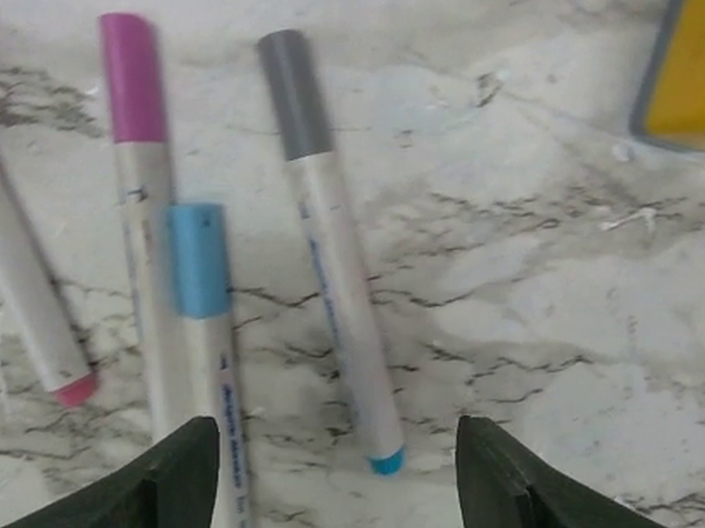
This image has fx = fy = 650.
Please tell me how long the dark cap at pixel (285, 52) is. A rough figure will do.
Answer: 3 cm.
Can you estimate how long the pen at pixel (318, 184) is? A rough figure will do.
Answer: 12 cm.
